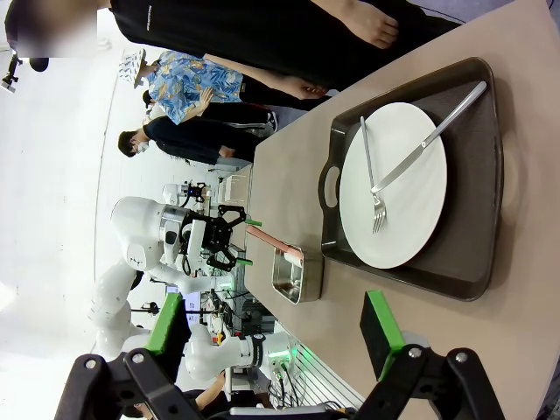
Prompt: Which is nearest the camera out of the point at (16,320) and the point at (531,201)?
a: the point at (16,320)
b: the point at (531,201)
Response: b

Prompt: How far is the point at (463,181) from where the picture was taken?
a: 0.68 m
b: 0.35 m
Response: b

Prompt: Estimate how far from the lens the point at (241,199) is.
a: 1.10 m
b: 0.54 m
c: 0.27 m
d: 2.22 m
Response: d

